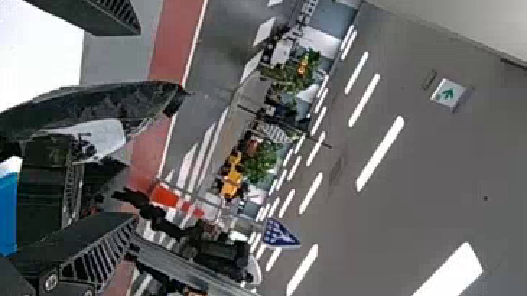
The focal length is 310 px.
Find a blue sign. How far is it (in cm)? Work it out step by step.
Location: (277, 237)
Edges: (264, 230), (298, 239)
Span in the image = √((298 - 264)² + (239 - 230)²) = 35 px
True span ≈ 41.6 cm
Depth = focal length · true span / span in the image = 310 · 41.6 / 35 = 368.5 cm
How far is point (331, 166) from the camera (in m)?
6.156
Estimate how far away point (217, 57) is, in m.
4.032
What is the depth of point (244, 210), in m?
9.232
